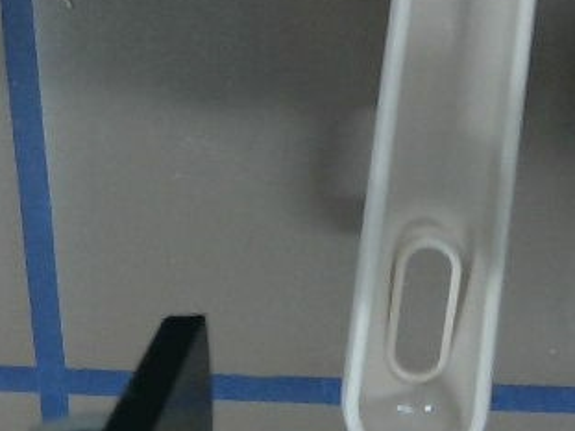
1. Please report the distance between the lens and pixel column 550, row 60.
A. 25.2 centimeters
B. 40.9 centimeters
A.
2. Camera-to-pixel column 56, row 95 range?
A. 15.4 centimeters
B. 27.6 centimeters
B.
3. Pixel column 317, row 37 closer than 60 centimeters to the lens?
A. No
B. Yes
B.
4. How far into the scene is pixel column 161, row 174, counting from the camera?
A. 6.7 centimeters
B. 56.6 centimeters
C. 27.8 centimeters
D. 13.7 centimeters
C.
5. Estimate, in the real 3D scene, the distance from pixel column 250, row 117 to pixel column 56, row 95.
A. 11.7 centimeters
B. 6.2 centimeters
B.
6. What depth would a depth sensor at the camera report for pixel column 250, row 117?
A. 39.1 centimeters
B. 26.9 centimeters
B.
7. Camera-to-pixel column 559, row 97 range?
A. 25.4 centimeters
B. 12.6 centimeters
C. 51.4 centimeters
A.
